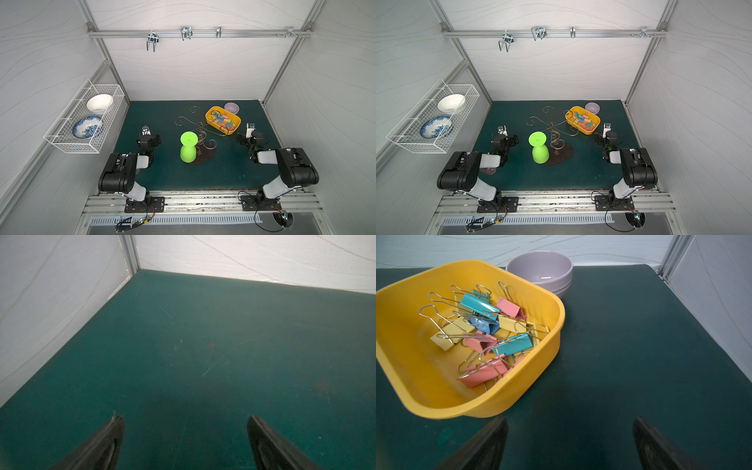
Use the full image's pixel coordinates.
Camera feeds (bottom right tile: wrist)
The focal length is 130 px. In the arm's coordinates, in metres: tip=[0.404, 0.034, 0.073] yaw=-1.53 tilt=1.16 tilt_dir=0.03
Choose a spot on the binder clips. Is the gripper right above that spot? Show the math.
Binder clips: pixel (482, 328)
Going straight down, the gripper lands at: (566, 440)
Gap right in the picture ~ -0.139 m
Gap up in the picture ~ 0.141 m
Picture right, in the arm's axes = (cos(yaw), sin(yaw)) = (cos(-1.53), sin(-1.53)) = (0.041, -0.999)
Picture up, in the arm's axes = (-sin(yaw), cos(yaw)) = (0.999, 0.041)
Move = gap right * picture right + gap up * picture up = -0.139 * (0.041, -0.999) + 0.141 * (0.999, 0.041) = (0.135, 0.145) m
Target = tip + move = (0.404, 0.034) + (0.135, 0.145) = (0.539, 0.179) m
Distance to move = sqrt(0.135**2 + 0.145**2) = 0.198 m
Lined up (within 0.02 m)? 0.198 >= 0.02, so no
